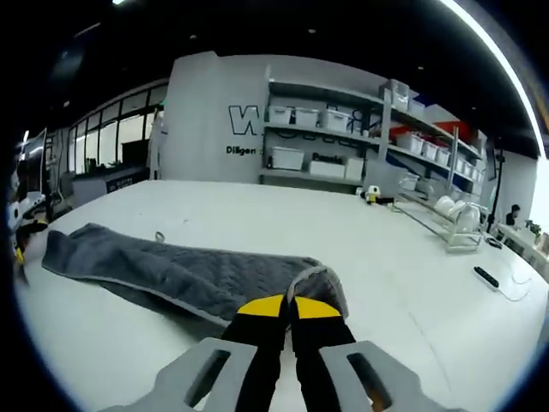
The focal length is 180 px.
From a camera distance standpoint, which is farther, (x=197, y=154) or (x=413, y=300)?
(x=197, y=154)

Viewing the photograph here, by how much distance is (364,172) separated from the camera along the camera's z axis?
2.30 metres

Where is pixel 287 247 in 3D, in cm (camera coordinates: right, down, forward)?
(0.7, 7.3, 39.7)

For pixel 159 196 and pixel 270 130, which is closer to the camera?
pixel 159 196

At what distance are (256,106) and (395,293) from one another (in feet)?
9.02

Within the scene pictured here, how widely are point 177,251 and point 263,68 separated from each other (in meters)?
2.90

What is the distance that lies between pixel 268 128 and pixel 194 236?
2382mm

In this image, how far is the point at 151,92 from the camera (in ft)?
7.83

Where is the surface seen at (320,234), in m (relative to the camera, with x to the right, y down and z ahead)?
(0.095, 0.054, 0.477)

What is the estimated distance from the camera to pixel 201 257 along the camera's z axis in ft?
1.01

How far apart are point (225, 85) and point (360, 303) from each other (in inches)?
117.96

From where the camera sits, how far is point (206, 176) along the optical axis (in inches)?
102.21

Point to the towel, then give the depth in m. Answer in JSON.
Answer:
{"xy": [171, 270], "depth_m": 0.245}

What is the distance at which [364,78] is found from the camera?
2.15 m

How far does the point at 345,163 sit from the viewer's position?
91.60 inches

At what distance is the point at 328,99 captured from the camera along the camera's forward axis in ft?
7.24

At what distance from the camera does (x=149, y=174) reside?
211.8 centimetres

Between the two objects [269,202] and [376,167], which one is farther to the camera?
[376,167]

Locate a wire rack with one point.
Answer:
(450, 225)
